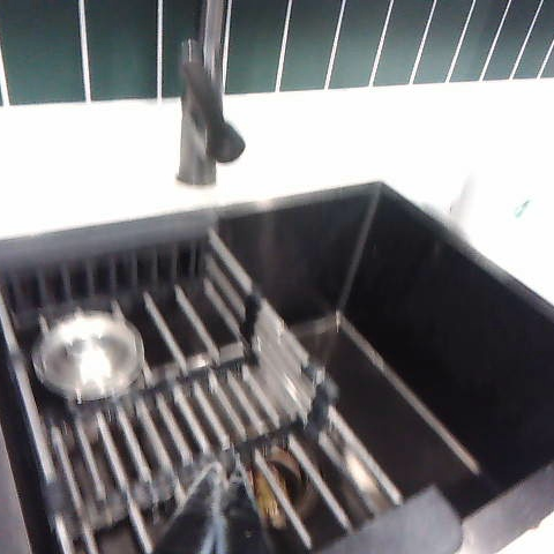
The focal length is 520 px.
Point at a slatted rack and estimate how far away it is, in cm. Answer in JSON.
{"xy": [121, 458], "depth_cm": 38.9}
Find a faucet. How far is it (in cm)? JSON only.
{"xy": [209, 139], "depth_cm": 47.5}
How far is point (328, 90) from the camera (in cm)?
69.3
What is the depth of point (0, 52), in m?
0.47
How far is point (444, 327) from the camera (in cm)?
59.1
